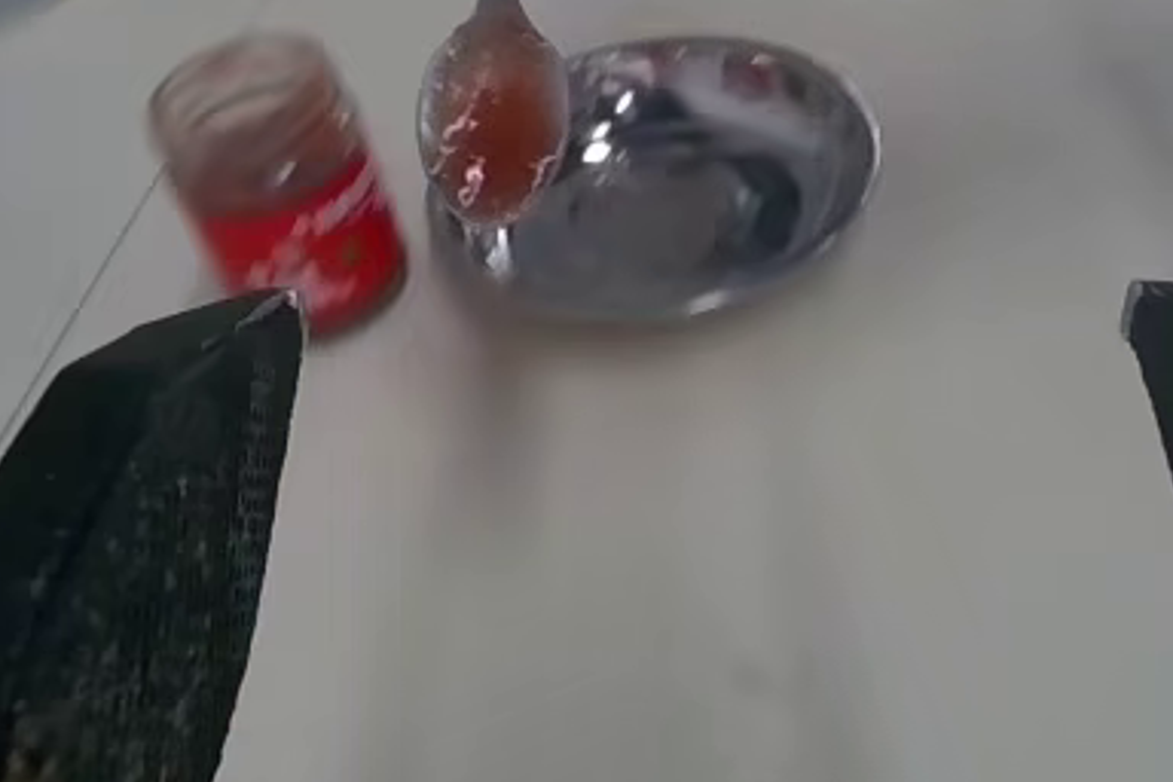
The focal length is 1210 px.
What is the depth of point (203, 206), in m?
0.330
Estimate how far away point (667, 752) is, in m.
0.248
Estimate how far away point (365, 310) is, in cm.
36.5
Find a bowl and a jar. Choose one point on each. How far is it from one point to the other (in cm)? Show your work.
Bowl: pixel (722, 157), depth: about 39.1 cm
Jar: pixel (255, 126), depth: about 32.2 cm
Difference across the image: about 13.0 cm
Depth difference = 39.1 - 32.2 = 6.9 cm
Total distance = sqrt(difference across the image^2 + depth difference^2) = sqrt(13.0^2 + 6.9^2) = 14.7 cm
